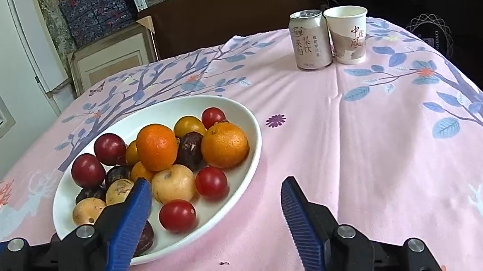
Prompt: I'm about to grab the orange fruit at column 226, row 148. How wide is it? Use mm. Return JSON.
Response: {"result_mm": 47}

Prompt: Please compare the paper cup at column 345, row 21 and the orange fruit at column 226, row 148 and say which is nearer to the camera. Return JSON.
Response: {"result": "orange fruit"}

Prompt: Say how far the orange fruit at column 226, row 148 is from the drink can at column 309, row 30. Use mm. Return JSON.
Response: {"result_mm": 242}

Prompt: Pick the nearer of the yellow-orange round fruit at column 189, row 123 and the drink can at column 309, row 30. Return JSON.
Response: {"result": "yellow-orange round fruit"}

